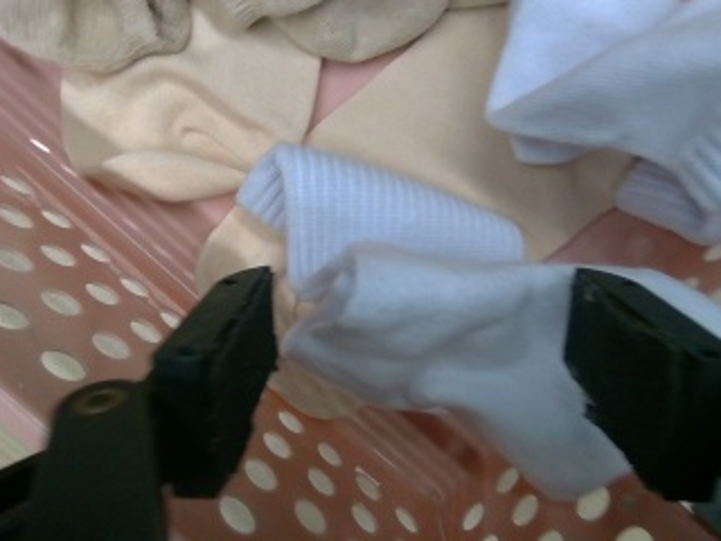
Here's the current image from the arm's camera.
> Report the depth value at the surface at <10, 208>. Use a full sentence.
The depth of the surface at <10, 208> is 133 millimeters.
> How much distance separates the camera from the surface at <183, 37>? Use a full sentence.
Seen from the camera, the surface at <183, 37> lies at a depth of 153 millimeters.
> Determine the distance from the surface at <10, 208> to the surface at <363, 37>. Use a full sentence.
As the crow flies, the surface at <10, 208> to the surface at <363, 37> is 110 millimeters.
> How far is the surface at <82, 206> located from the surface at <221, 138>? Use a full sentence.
The real-world distance between the surface at <82, 206> and the surface at <221, 138> is approximately 51 millimeters.
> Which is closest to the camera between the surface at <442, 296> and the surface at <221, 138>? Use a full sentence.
Between the surface at <442, 296> and the surface at <221, 138>, the one that comes first in depth is the surface at <442, 296>.
